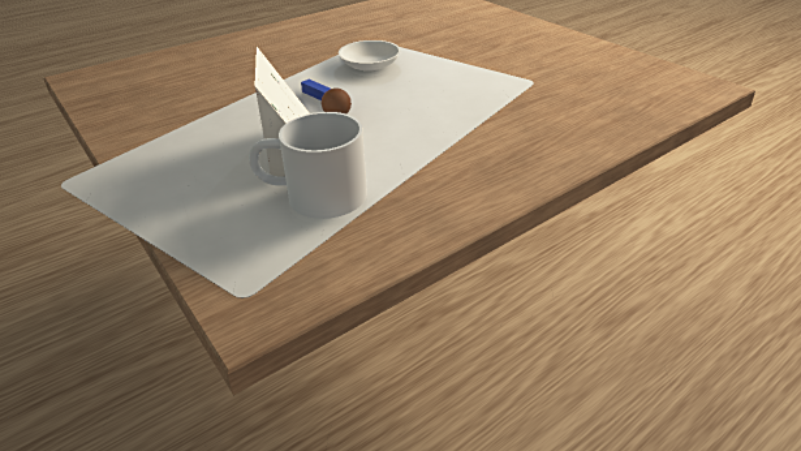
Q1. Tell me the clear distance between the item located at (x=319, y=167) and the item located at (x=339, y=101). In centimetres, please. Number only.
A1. 12

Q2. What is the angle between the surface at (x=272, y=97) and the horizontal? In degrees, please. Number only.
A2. 62

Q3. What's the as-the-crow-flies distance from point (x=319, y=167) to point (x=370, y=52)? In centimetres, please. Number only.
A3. 44

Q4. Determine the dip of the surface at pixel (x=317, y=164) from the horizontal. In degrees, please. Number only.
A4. 90

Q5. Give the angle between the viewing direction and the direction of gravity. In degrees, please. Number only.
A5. 52

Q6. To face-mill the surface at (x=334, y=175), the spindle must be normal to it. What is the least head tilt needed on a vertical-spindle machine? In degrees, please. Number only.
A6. 90

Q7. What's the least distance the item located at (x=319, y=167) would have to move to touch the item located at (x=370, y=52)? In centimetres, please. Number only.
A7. 27

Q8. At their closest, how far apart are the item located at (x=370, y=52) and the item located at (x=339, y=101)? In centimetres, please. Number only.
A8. 11

